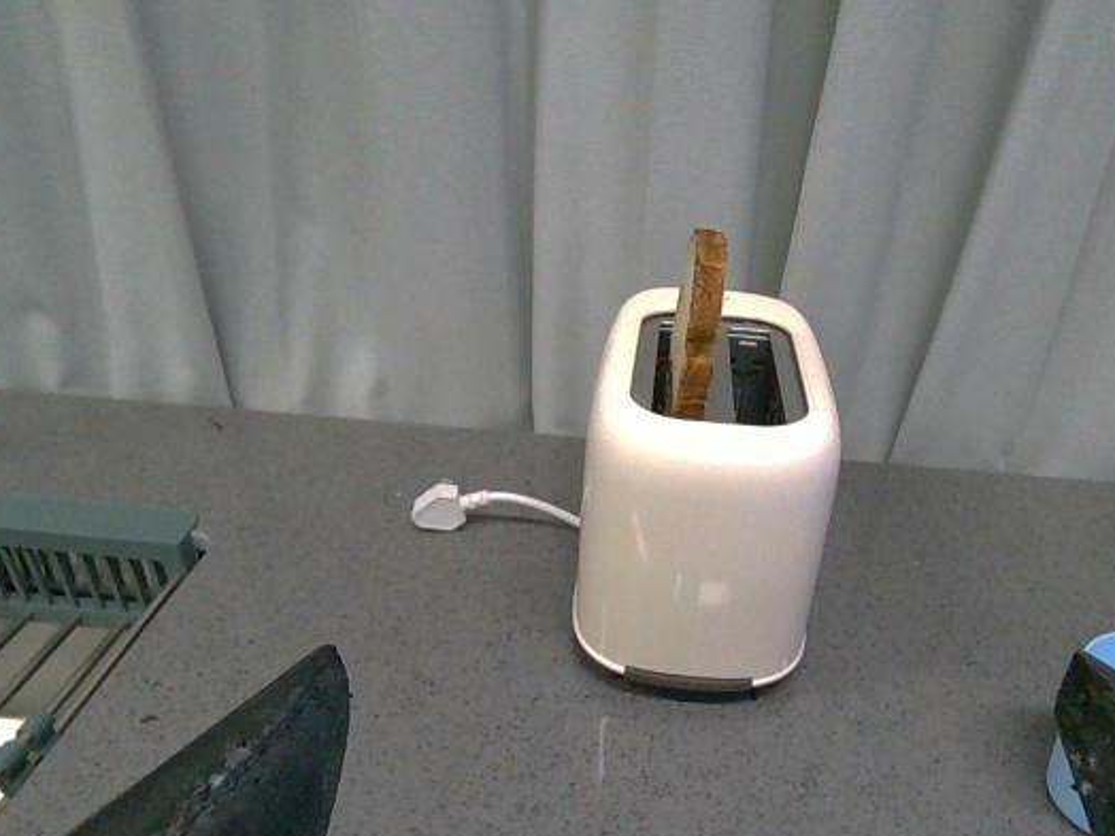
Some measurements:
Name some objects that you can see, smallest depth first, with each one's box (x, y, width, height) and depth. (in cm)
- bread slice: [668, 228, 60, 193]; 39.2 cm
- white toaster: [572, 287, 269, 404]; 42.1 cm

